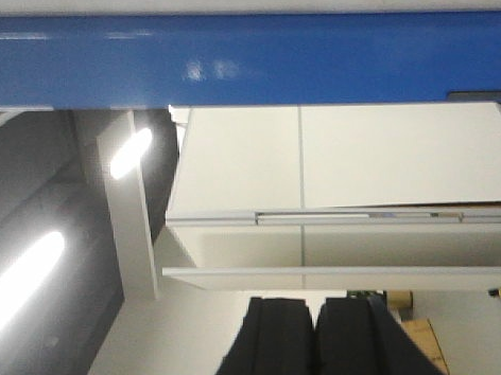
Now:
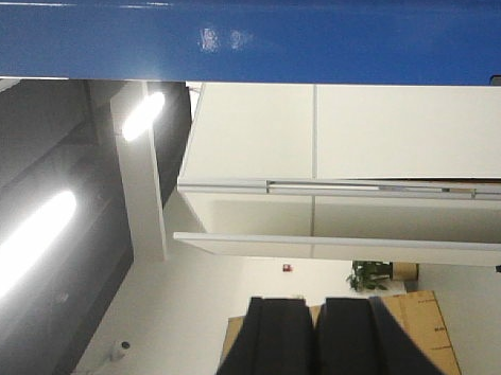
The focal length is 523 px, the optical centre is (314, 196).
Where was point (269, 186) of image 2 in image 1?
[257, 218]
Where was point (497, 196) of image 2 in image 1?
[485, 219]
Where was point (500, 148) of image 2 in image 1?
[485, 172]
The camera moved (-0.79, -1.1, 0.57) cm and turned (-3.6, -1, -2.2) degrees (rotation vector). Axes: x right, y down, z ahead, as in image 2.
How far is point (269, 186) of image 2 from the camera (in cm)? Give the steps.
Same point in image 1: (257, 218)
Lens distortion: small
With the camera's turn undone = (257, 218) rotated by (3.6, 1, 2.2) degrees = (266, 183)
Shift in x = 266 − 269 = -3 px, too small to triangulate
Estimated depth ≈ 207.6 cm
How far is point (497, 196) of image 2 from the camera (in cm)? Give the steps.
Same point in image 1: (485, 219)
Lens distortion: small
With the camera's turn undone = (485, 219) rotated by (3.6, 1, 2.2) degrees = (495, 193)
Shift in y = 193 − 196 = -3 px, too small to triangulate
Estimated depth ≈ 210.2 cm
